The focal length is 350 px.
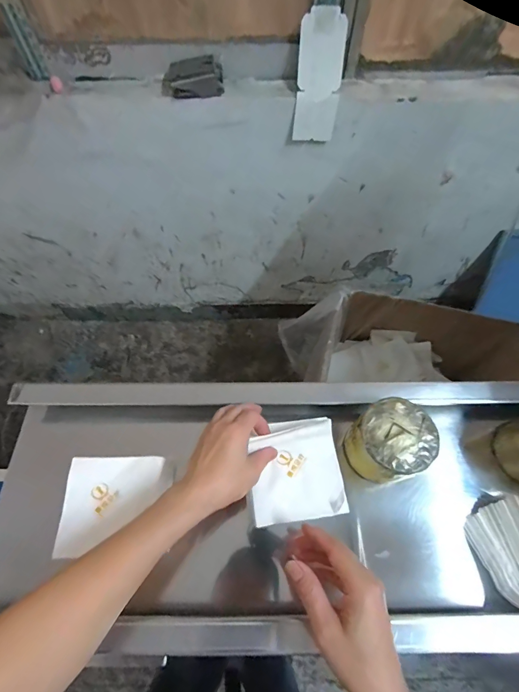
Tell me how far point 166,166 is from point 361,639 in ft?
3.667

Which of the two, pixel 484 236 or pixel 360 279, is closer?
pixel 484 236

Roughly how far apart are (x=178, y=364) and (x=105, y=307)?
414 millimetres

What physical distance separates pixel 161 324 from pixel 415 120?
4.124 feet

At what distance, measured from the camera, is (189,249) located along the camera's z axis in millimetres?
1291

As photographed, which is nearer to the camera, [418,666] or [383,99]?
[383,99]

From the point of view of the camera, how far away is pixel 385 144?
2.989ft

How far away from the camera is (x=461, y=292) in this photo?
1.452 metres

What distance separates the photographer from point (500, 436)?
19.76 inches

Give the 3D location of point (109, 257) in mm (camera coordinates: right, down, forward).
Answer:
(-566, -331, 1322)

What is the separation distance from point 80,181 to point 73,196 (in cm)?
6.9

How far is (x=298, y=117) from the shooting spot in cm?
87.7

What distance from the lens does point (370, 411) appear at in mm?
446

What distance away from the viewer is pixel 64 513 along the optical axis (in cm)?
42.8

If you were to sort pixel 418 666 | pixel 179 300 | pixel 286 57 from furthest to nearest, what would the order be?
pixel 179 300, pixel 418 666, pixel 286 57

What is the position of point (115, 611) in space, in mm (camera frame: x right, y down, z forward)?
(-130, 240, 320)

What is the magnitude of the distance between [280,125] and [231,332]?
3.194 feet

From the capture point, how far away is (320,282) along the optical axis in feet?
4.853

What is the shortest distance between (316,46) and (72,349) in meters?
1.548

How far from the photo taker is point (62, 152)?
95.0 centimetres

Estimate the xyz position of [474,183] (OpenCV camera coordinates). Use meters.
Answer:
(0.636, -0.481, 1.034)

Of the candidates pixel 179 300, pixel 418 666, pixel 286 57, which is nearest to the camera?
pixel 286 57

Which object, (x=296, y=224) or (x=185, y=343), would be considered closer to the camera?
(x=296, y=224)
